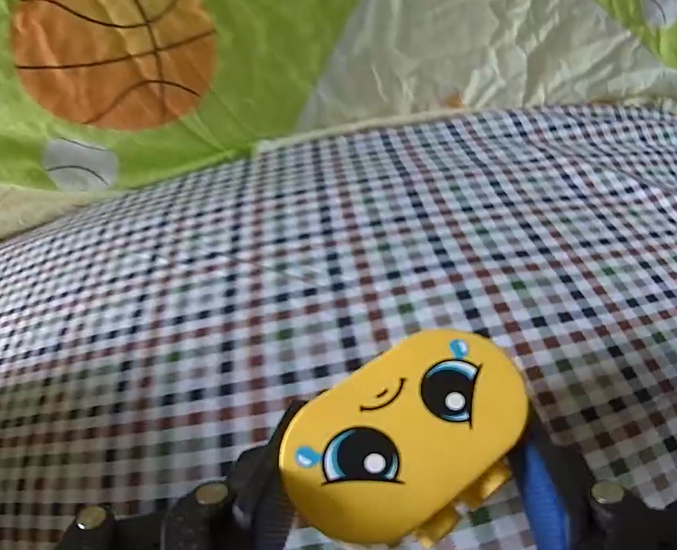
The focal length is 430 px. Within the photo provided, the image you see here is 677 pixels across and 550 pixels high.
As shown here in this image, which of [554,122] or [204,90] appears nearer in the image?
[204,90]

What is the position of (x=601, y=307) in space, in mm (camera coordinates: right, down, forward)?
(122, 14, 173)

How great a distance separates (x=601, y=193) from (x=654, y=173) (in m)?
0.071

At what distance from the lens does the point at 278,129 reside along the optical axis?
332 millimetres

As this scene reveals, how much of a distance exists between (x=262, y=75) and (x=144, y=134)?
10.3 centimetres

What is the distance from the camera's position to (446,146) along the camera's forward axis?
1.028 feet

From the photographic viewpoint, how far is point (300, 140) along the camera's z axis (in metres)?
0.344

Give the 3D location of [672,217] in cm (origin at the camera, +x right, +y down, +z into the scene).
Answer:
(21.9, -4.3, 22.0)

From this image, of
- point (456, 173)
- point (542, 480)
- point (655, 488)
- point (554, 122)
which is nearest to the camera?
point (542, 480)

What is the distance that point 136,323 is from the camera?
0.211m

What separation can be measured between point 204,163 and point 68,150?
12.1 cm

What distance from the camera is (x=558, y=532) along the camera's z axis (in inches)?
2.47

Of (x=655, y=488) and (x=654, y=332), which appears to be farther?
(x=654, y=332)

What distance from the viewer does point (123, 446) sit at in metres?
0.154

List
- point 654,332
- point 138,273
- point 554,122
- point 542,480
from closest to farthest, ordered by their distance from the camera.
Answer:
point 542,480 → point 654,332 → point 138,273 → point 554,122

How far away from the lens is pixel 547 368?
0.154 m

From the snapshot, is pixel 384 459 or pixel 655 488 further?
pixel 655 488

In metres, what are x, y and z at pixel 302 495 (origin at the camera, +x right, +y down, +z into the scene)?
(-0.009, 0.047, 0.083)

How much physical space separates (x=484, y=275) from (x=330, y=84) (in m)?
0.204

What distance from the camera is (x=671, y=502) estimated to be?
0.099m

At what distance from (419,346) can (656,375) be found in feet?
0.394

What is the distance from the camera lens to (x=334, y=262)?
22.3 centimetres

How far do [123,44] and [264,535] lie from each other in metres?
0.306
